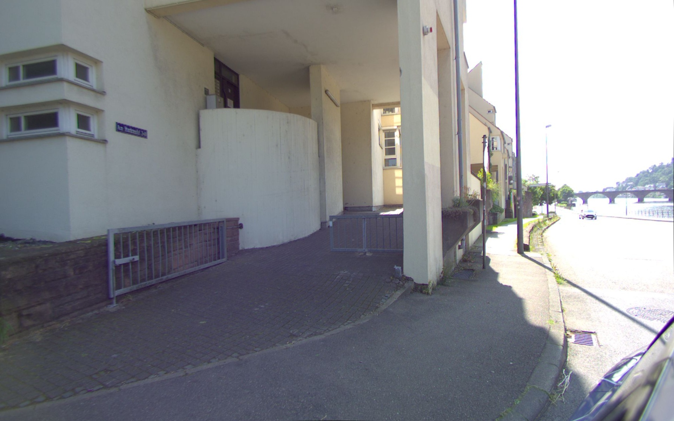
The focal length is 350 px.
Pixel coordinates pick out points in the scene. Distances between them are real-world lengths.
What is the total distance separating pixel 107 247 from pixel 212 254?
2483 millimetres

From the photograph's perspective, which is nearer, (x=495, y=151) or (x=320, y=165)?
(x=320, y=165)

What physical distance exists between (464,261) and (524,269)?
1.56m

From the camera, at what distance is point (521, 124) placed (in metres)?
11.3

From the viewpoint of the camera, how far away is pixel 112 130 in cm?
580

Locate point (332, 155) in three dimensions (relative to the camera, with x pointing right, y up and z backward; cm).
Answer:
(1, 148, -1060)

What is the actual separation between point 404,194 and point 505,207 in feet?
120

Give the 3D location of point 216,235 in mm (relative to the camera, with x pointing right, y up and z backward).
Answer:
(-2310, -552, -6957)

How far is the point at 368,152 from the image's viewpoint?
13.3 metres

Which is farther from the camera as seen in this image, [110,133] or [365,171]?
[365,171]

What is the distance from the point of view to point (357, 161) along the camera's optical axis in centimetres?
1336

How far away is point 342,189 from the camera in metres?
11.8

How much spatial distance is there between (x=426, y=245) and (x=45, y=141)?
5.89m

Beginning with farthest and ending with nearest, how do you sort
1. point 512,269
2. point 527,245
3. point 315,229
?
point 527,245, point 315,229, point 512,269

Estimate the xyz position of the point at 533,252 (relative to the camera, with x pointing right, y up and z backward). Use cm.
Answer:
(648, -142, -1127)

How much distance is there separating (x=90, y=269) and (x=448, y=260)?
19.8 ft

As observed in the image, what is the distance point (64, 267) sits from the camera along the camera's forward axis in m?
3.92

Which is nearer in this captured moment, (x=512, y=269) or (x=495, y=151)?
(x=512, y=269)

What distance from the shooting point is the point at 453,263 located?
7884mm

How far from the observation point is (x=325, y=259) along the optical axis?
22.0 feet

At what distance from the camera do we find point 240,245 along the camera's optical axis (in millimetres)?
8004

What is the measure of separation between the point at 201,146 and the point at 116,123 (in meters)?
2.22

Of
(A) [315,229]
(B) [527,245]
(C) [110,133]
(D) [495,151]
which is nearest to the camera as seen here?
(C) [110,133]
